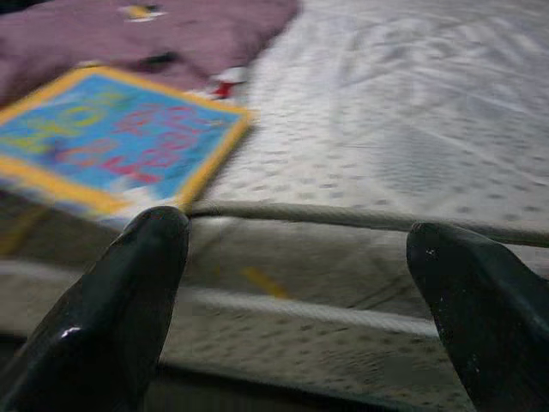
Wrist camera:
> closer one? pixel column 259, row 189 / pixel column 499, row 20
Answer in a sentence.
Pixel column 259, row 189 is closest.
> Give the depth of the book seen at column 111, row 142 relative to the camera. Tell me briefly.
Maybe 279 mm.
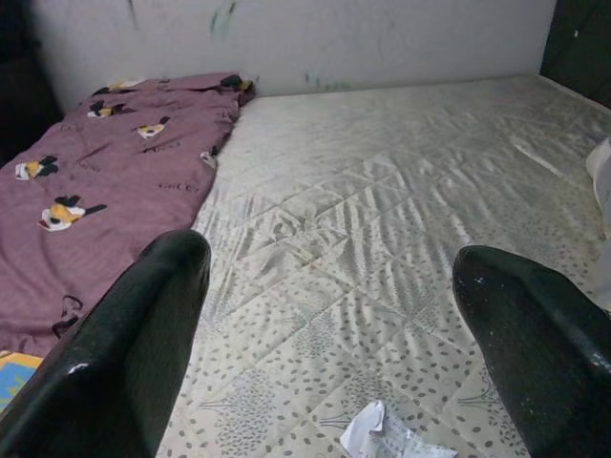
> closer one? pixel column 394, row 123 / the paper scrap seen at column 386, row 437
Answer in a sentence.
The paper scrap seen at column 386, row 437 is closest.
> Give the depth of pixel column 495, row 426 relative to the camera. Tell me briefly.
Maybe 410 mm.
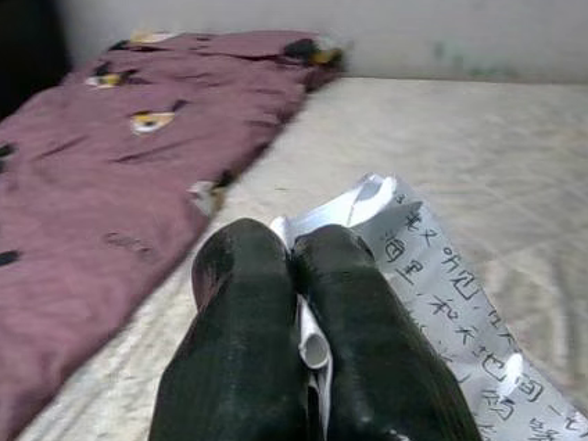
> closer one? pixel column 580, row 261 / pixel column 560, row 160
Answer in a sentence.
Pixel column 580, row 261 is closest.
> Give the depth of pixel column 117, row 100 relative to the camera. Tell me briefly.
Maybe 1148 mm.
